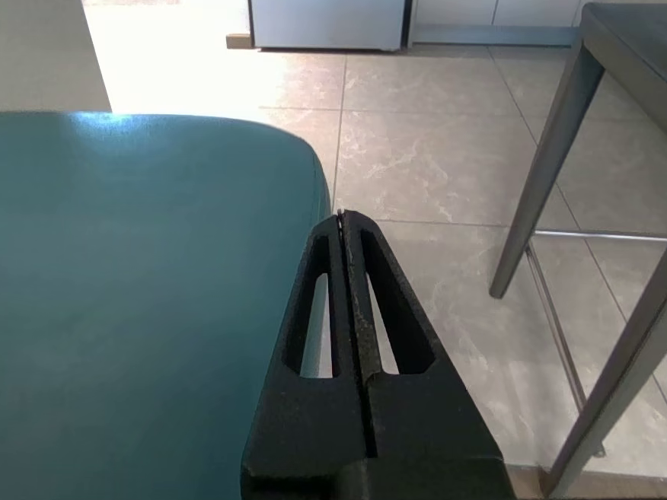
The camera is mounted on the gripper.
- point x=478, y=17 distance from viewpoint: 2064 mm
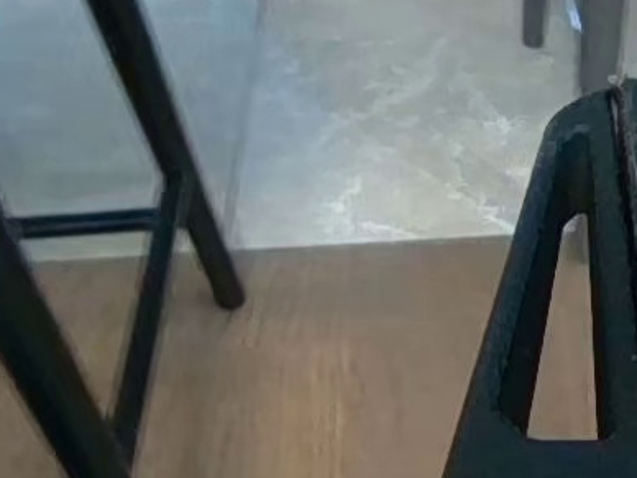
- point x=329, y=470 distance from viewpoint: 922 mm
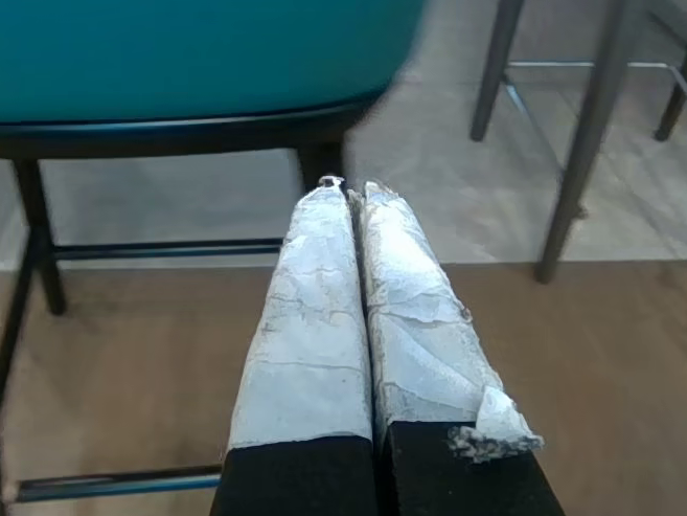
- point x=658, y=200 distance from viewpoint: 1303 mm
